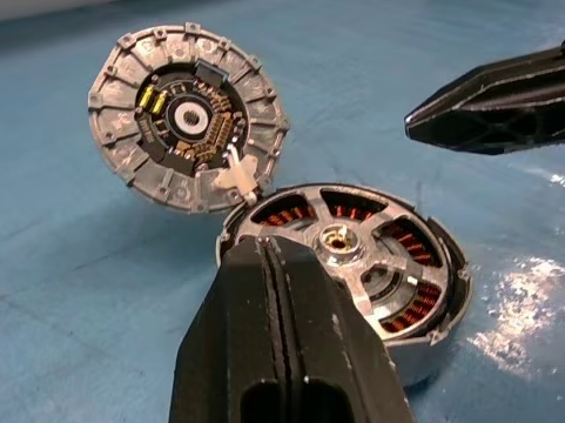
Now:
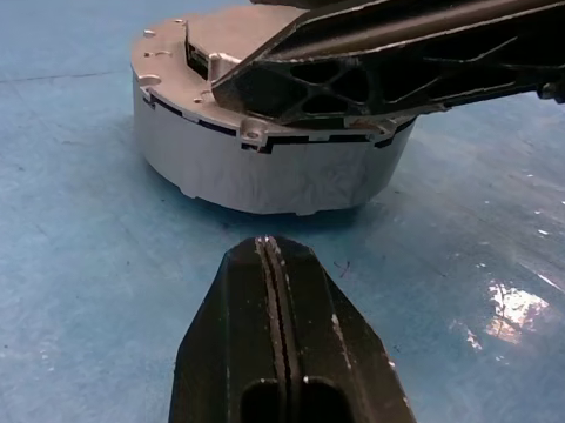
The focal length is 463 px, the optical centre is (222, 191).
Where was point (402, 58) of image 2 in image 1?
moved
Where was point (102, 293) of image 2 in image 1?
out of view
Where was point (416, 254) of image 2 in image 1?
[492, 390]
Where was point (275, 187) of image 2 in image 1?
hidden
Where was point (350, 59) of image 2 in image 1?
moved
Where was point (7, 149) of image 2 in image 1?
[120, 350]
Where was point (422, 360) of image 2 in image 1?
out of view
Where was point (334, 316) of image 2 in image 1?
on the gripper
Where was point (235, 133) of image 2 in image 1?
hidden
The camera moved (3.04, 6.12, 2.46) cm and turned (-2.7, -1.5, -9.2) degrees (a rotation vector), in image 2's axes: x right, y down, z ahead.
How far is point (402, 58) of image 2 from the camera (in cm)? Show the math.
Same point in image 1: it moved, so can't triangulate
Estimated depth ≈ 9.3 cm
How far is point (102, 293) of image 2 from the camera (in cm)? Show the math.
Same point in image 1: out of view, so can't triangulate
Estimated depth ≈ 11.6 cm
